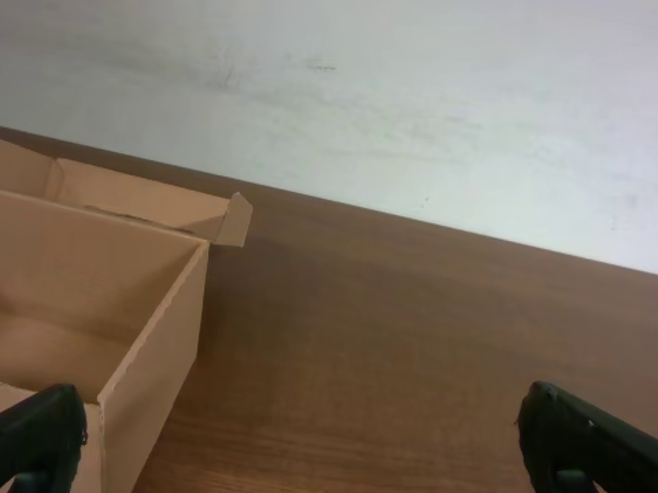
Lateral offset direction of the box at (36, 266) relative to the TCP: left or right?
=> left
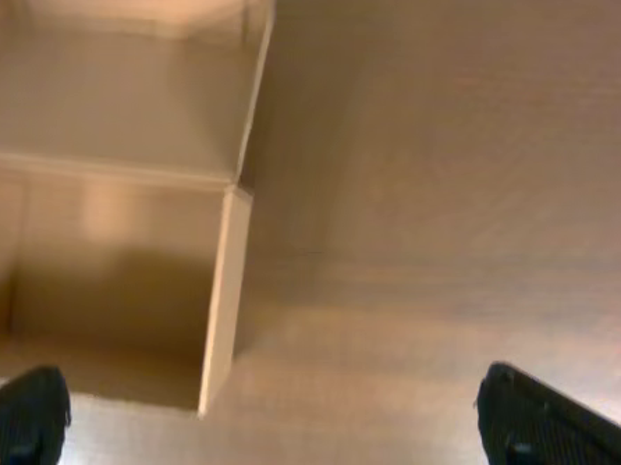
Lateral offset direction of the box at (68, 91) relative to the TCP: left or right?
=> left
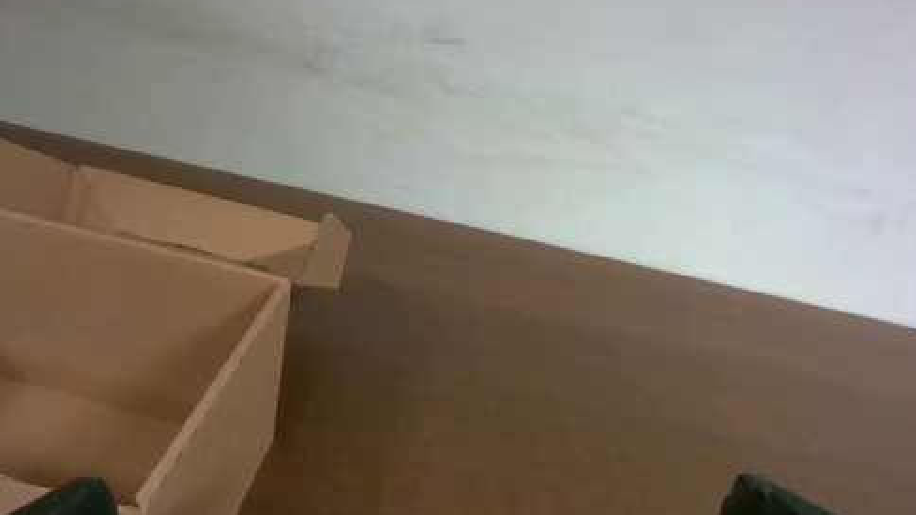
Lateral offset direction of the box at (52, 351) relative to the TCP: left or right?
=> left
